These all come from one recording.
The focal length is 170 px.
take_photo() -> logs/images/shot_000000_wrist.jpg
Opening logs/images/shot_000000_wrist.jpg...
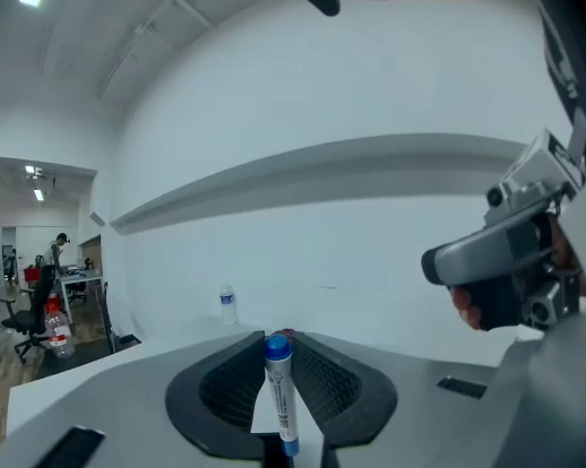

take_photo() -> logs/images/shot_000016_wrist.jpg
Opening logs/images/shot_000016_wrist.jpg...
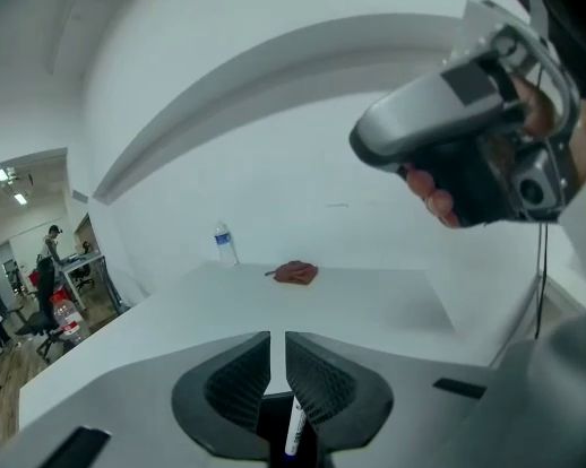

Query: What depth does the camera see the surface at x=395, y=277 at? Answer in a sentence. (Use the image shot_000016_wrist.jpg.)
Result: The z-distance from the camera to the surface at x=395, y=277 is 48.7 centimeters.
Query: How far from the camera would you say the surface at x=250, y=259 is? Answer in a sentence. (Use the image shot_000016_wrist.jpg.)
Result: The surface at x=250, y=259 has a depth from the camera of 70.4 centimeters.
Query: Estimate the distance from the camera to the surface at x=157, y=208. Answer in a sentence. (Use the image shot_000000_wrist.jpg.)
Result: The camera is separated from the surface at x=157, y=208 by 98.4 centimeters.
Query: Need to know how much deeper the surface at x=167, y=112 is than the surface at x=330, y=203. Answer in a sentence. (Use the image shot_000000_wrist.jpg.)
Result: Behind the surface at x=330, y=203, at a greater camera distance, sits the surface at x=167, y=112, by 20.8 centimeters.
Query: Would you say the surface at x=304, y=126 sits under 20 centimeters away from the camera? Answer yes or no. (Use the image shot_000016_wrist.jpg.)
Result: No.
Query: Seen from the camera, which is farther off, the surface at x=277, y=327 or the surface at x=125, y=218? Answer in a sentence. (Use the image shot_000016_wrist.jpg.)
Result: Between the surface at x=125, y=218 and the surface at x=277, y=327, the one that lies farther from the camera is the surface at x=125, y=218.
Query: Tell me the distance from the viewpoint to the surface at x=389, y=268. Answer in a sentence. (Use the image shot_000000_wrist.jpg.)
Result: The distance from the camera to the surface at x=389, y=268 is 54.1 centimeters.
